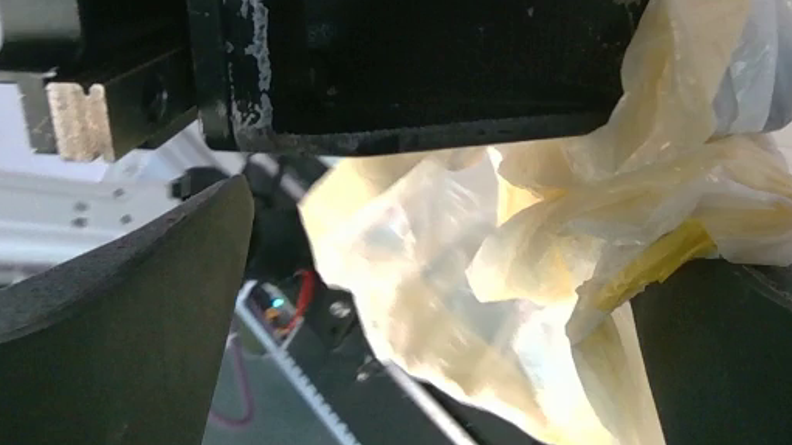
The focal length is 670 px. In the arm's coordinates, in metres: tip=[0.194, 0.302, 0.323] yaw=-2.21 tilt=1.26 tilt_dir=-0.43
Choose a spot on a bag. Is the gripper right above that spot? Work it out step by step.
Bag: pixel (705, 61)
Spot straight below the gripper: (431, 198)
Gap right in the image ≈ 0.066 m
Gap up in the image ≈ 0.009 m
Image right, in the arm's axes = (cos(yaw), sin(yaw)) = (cos(-2.21), sin(-2.21)) = (-0.597, -0.803)
Image up, in the arm's axes = (-sin(yaw), cos(yaw)) = (0.803, -0.597)
Move = gap right × image right + gap up × image up = 0.066 × (-0.597, -0.803) + 0.009 × (0.803, -0.597) = (-0.032, -0.058) m
Target = tip + move = (0.194, 0.302) + (-0.032, -0.058) = (0.162, 0.244) m
Distance to move = √((-0.032)² + (-0.058)²) = 0.066 m
Lined up (within 0.02 m)? 0.066 ≥ 0.02, so no
